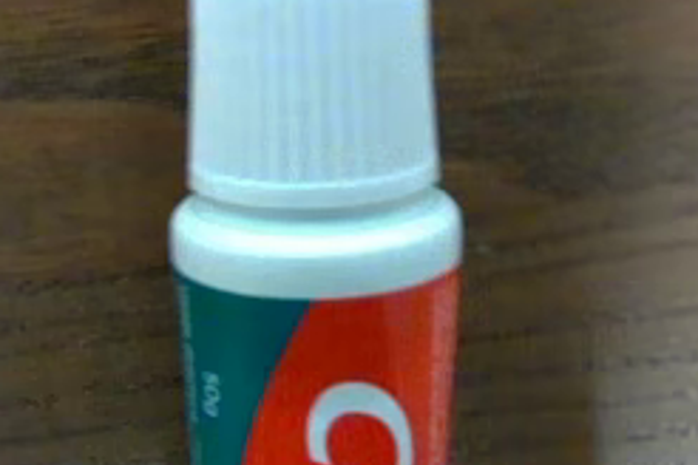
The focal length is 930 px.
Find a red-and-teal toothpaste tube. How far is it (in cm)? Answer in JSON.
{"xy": [316, 222], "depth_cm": 6.3}
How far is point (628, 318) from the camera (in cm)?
8.8
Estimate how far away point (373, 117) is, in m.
0.06
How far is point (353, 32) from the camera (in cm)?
6.0
